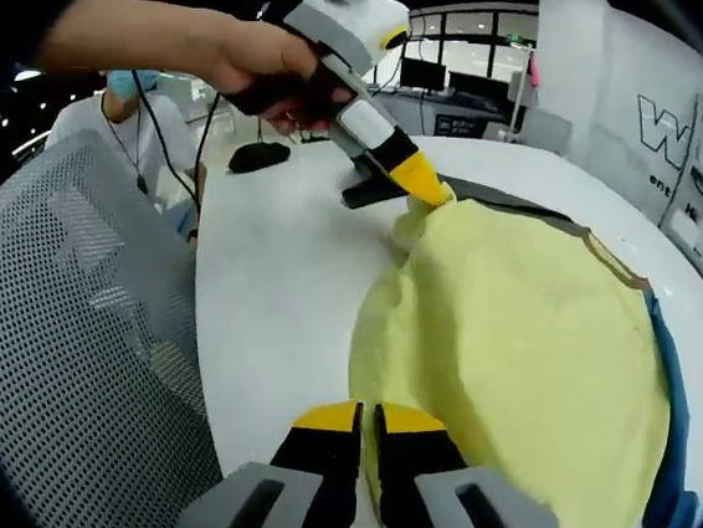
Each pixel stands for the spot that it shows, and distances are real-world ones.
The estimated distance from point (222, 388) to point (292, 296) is 3.0 inches.
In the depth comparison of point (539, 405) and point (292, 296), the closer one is point (539, 405).
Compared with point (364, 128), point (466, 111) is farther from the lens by 66.0 inches.
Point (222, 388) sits 4.7 inches from the camera.
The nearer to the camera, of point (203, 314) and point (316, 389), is point (316, 389).
